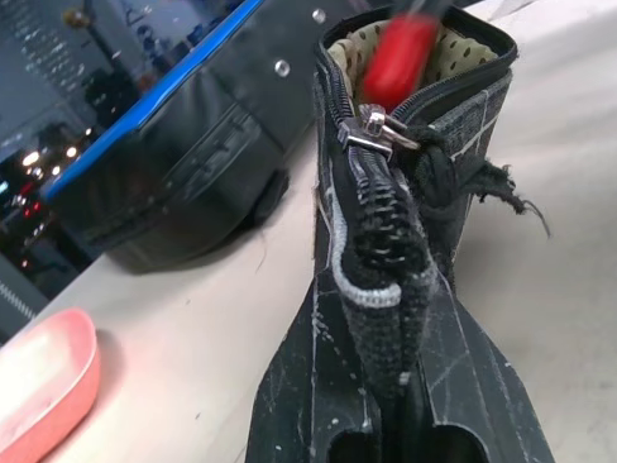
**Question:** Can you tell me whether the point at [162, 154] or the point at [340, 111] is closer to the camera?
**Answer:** point at [340, 111]

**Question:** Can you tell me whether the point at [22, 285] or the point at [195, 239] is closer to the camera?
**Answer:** point at [195, 239]

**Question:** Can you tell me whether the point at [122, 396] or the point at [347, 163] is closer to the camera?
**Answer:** point at [347, 163]

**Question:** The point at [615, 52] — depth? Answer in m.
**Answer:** 0.325

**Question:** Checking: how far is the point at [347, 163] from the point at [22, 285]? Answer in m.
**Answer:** 1.105

